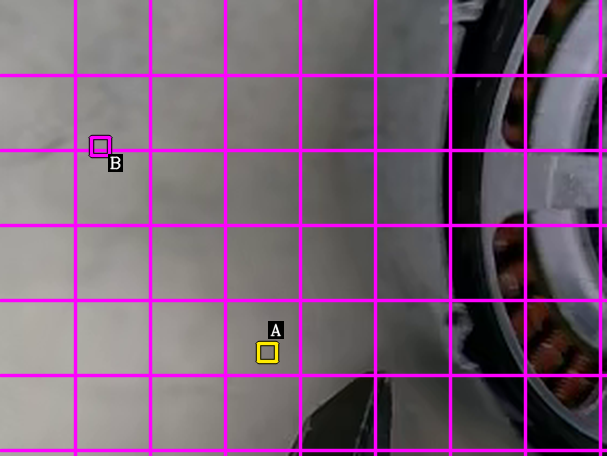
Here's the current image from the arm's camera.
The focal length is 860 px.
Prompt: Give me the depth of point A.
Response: 10.4 centimeters

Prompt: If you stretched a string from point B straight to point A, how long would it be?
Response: 3.0 centimeters

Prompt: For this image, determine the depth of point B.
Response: 9.6 centimeters

